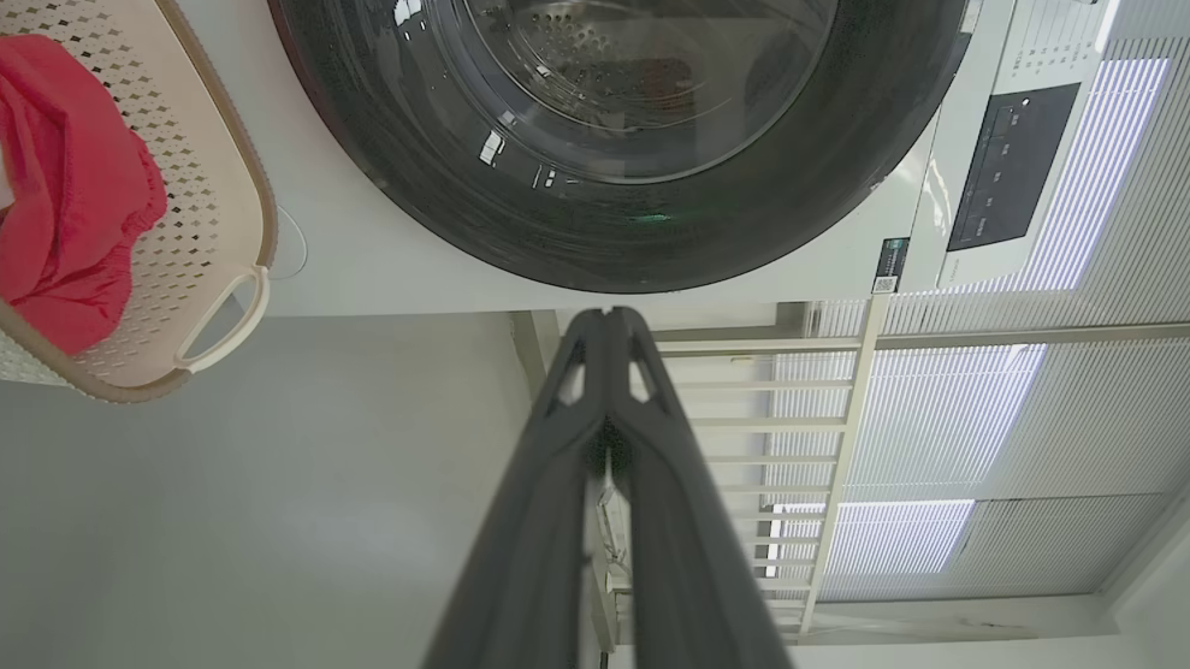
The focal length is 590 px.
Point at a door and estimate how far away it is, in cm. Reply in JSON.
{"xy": [360, 104], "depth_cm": 45.1}
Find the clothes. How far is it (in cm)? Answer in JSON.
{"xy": [34, 140], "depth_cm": 33.9}
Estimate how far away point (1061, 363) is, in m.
1.810
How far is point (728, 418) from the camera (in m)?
2.169
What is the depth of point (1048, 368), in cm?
182.2
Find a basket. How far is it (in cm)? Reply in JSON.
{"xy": [215, 163], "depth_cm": 49.9}
